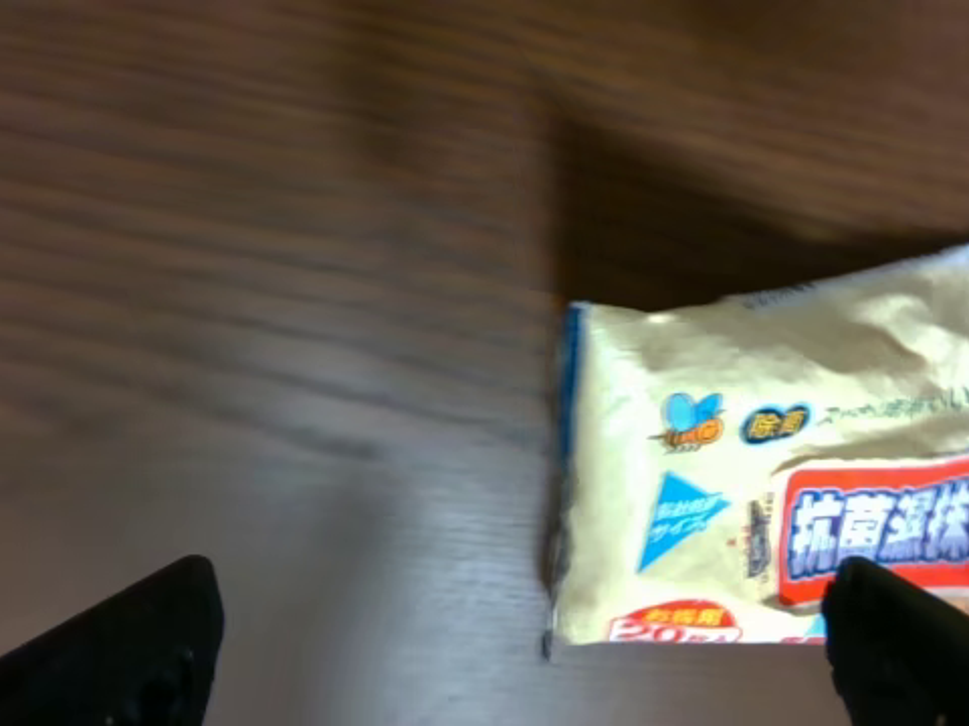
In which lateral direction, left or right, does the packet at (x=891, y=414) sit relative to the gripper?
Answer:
Right, as far as I can tell.
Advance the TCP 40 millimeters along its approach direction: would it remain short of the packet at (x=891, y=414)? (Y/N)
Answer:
Y
